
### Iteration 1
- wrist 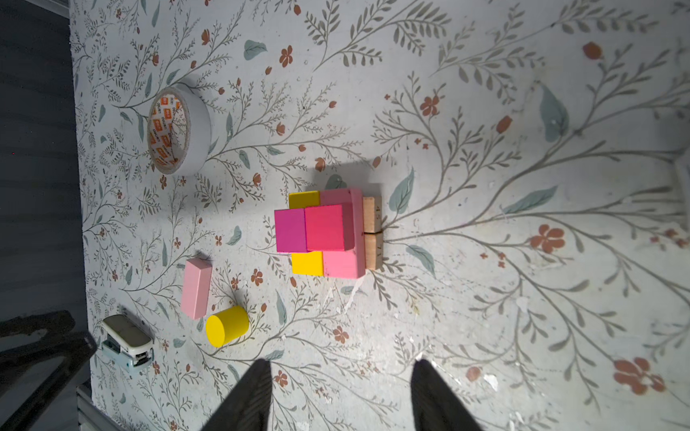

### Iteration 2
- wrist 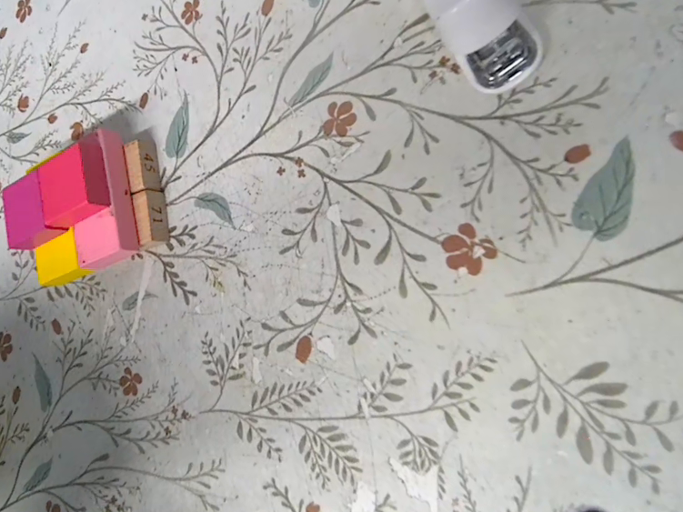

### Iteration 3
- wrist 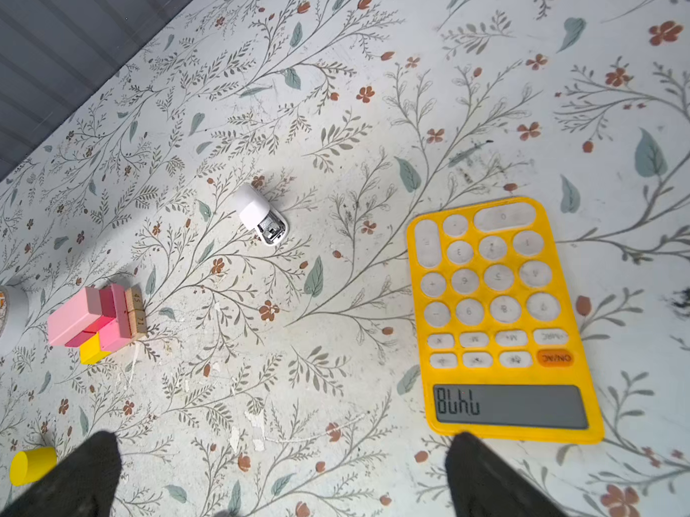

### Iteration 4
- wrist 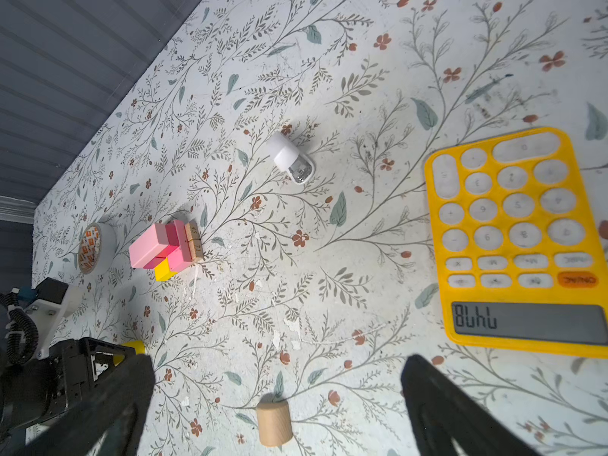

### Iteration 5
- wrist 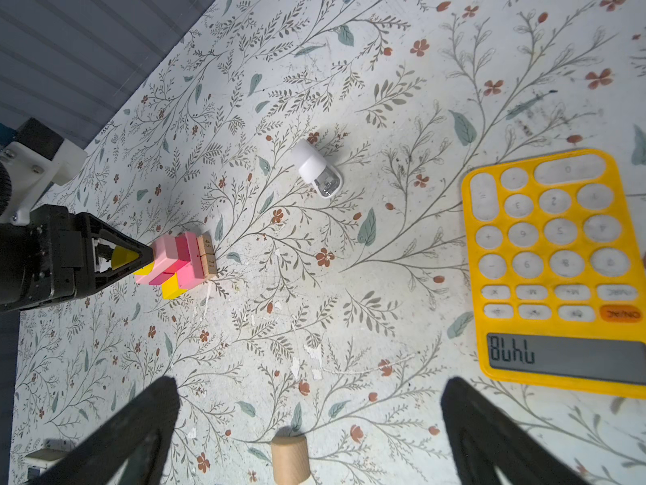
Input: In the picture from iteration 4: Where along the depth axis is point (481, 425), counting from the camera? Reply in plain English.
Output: Estimated at 66 mm.
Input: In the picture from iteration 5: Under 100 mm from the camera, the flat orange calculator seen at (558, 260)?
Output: nope
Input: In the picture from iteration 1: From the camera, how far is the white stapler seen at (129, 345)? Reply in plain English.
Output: That's 368 mm.
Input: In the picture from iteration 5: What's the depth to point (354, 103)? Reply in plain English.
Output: The camera is 282 mm from point (354, 103).
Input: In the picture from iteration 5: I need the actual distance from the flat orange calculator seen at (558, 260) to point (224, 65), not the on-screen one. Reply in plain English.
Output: Roughly 444 mm.
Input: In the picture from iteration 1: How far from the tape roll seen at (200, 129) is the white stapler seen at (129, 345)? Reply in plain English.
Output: roughly 298 mm
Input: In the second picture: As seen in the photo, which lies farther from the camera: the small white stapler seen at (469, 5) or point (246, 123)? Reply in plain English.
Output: Point (246, 123) is the farther one.
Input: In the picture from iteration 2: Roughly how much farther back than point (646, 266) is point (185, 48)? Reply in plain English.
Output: 86 mm behind.
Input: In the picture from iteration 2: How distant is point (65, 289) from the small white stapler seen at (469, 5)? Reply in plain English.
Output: Straight line: 257 mm.
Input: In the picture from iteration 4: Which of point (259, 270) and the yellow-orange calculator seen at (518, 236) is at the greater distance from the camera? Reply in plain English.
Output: Point (259, 270), by depth.
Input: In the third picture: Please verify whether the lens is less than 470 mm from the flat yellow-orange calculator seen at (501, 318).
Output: yep
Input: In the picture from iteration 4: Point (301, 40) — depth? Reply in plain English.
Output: Close to 317 mm.
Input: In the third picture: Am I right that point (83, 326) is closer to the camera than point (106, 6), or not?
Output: yep
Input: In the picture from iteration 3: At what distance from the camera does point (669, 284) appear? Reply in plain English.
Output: Roughly 227 mm.
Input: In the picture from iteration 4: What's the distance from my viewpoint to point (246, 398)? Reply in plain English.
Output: 279 mm.
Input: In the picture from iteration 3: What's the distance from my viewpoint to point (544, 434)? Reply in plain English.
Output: It's about 209 mm away.
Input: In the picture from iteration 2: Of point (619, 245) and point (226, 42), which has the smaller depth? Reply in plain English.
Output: Closer: point (619, 245)
